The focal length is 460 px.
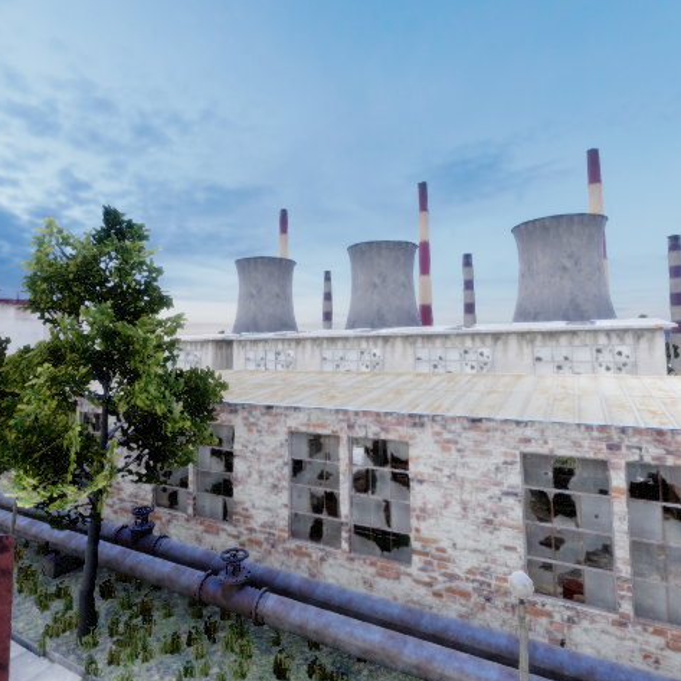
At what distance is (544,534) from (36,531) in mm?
16861

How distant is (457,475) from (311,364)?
28.0 m

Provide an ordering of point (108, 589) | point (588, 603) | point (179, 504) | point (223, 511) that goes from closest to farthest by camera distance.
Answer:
point (588, 603)
point (108, 589)
point (223, 511)
point (179, 504)

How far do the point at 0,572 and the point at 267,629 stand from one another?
5.93 meters

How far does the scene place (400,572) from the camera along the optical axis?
12119mm

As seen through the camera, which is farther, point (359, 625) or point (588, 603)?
point (588, 603)

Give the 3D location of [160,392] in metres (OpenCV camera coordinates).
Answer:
(-4.54, 1.31, 11.31)

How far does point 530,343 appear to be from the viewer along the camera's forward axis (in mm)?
31716

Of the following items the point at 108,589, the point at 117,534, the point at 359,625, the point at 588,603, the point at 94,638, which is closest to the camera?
the point at 359,625

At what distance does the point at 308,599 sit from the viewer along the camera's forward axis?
10.6 m

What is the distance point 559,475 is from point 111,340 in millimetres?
18741

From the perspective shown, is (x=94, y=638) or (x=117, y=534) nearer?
(x=94, y=638)

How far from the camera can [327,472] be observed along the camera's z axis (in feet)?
83.2

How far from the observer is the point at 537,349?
4655 cm

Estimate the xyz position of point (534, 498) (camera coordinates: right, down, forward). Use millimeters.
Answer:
(8096, 6671, 20436)

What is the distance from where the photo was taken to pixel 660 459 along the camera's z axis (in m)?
9.83

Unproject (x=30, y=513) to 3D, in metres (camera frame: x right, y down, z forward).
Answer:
(-10.81, 6.03, 15.53)

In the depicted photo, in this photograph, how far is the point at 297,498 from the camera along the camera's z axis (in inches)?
819

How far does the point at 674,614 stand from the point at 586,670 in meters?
5.76

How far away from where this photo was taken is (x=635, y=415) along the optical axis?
34.9 ft

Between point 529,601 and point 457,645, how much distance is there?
101 inches

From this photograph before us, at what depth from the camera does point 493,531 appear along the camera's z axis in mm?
11180

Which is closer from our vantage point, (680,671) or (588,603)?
(680,671)
